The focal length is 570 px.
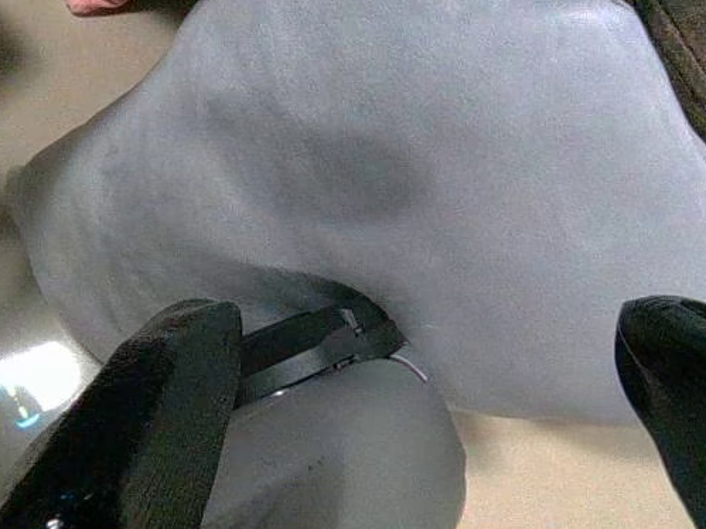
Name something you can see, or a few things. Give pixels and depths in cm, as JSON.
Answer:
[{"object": "grey pillow", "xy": [473, 174], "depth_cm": 15.8}]

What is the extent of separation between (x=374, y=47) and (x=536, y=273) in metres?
0.079

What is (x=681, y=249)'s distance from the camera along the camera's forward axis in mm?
147

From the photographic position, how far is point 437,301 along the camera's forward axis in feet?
0.623

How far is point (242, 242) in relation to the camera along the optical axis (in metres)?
0.229

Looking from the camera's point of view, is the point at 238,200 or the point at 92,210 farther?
the point at 92,210

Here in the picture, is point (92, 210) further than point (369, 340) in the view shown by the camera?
Yes

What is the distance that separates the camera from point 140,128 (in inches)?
9.33

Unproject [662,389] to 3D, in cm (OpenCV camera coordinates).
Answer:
(4.8, 2.0, 8.5)

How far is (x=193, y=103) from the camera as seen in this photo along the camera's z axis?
20.7 centimetres

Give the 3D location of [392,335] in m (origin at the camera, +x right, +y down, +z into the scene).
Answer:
(0.015, 0.027, 0.209)

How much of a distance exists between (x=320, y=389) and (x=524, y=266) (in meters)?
0.072

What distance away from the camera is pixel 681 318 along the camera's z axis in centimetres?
8.3

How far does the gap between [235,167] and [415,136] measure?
0.077 meters

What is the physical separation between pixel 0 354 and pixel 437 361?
0.350 meters

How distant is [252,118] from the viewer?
19.2 cm

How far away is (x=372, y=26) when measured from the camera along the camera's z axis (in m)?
0.156

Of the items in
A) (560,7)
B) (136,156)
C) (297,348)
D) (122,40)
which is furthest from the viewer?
(122,40)
